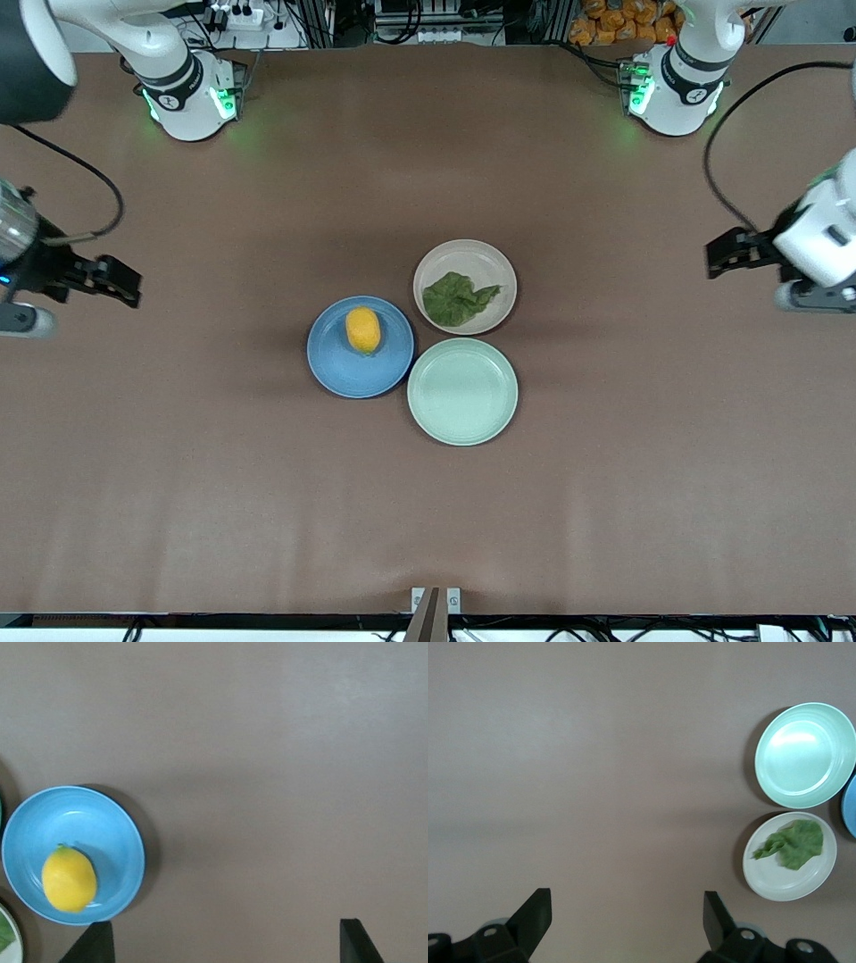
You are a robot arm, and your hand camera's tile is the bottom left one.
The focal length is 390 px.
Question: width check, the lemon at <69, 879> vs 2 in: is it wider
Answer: yes

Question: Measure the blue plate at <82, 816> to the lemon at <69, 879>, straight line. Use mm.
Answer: 90 mm

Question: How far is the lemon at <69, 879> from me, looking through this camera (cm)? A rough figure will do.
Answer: 49 cm

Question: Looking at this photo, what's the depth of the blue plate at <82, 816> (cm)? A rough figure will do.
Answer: 54 cm

